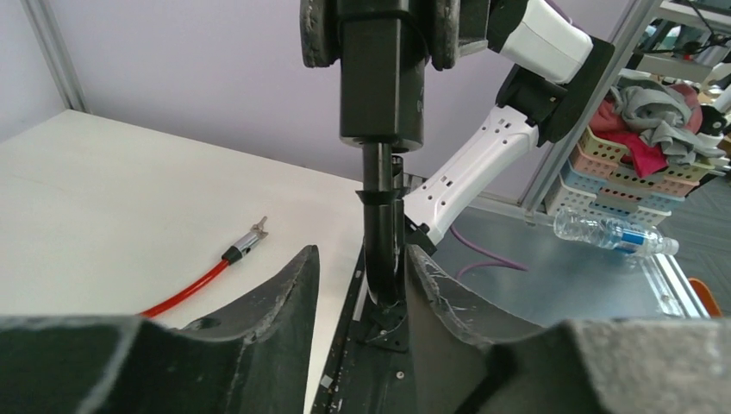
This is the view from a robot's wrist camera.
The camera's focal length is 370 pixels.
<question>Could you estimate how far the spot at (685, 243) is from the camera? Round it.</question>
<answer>The spot at (685, 243) is at a depth of 2.13 m.</answer>
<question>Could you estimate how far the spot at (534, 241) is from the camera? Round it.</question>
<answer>The spot at (534, 241) is at a depth of 0.71 m.</answer>
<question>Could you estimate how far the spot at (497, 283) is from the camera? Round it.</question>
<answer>The spot at (497, 283) is at a depth of 0.61 m.</answer>
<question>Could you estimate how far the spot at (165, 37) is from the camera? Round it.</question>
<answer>The spot at (165, 37) is at a depth of 0.71 m.</answer>
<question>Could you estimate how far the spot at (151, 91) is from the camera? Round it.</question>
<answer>The spot at (151, 91) is at a depth of 0.79 m.</answer>
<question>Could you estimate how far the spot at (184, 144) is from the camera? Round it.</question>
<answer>The spot at (184, 144) is at a depth of 0.76 m.</answer>
